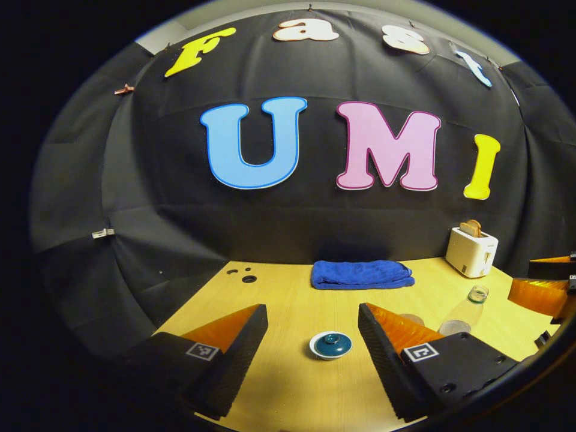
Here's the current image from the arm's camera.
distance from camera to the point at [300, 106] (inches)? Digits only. 19.7
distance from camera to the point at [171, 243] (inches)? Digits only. 28.0
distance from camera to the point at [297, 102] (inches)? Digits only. 19.5
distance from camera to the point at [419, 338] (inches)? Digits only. 2.7
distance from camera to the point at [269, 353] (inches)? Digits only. 12.6
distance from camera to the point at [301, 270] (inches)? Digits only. 29.1
